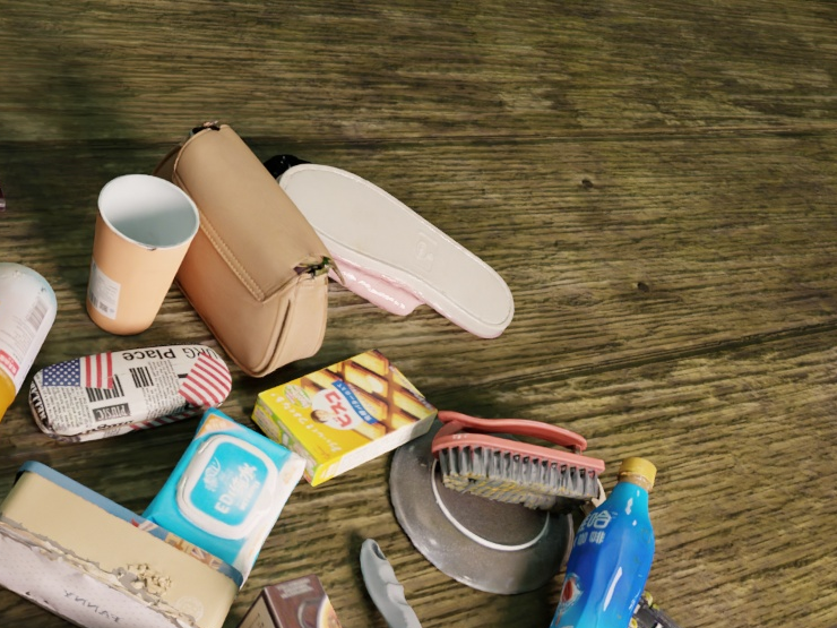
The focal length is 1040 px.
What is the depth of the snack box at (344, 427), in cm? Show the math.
Opposite edges: (270, 438), (404, 375)
Actual size across the line of sight ≈ 12.6 cm
Size in pixels = √((404 − 270)² + (438 − 375)²) = 148 px
Depth = focal length × actual size / size in pixels = 1040 × 12.6 / 148 = 88.5 cm
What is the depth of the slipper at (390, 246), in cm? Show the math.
Opposite edges: (265, 165), (502, 333)
Actual size across the line of sight ≈ 28.2 cm
Size in pixels = √((502 − 265)² + (333 − 165)²) = 291 px
Depth = focal length × actual size / size in pixels = 1040 × 28.2 / 291 = 100.8 cm
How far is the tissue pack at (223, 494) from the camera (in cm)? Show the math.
Opposite edges: (263, 436), (195, 545)
Actual size across the line of sight ≈ 9.7 cm
Size in pixels = √((263 − 195)² + (545 − 436)²) = 128 px
Depth = focal length × actual size / size in pixels = 1040 × 9.7 / 128 = 78.8 cm
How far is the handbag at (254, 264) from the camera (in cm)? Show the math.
Opposite edges: (168, 153), (315, 353)
Actual size across the line of sight ≈ 21.1 cm
Size in pixels = √((315 − 168)² + (353 − 153)²) = 248 px
Depth = focal length × actual size / size in pixels = 1040 × 21.1 / 248 = 88.5 cm
